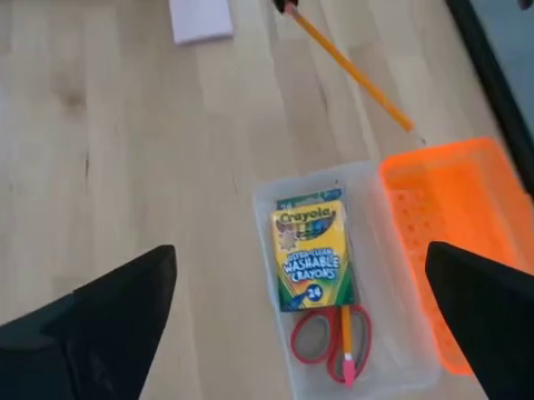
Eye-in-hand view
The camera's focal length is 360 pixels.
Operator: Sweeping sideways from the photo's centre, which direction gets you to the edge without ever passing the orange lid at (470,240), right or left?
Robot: left
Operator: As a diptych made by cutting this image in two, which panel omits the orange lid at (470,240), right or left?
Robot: left
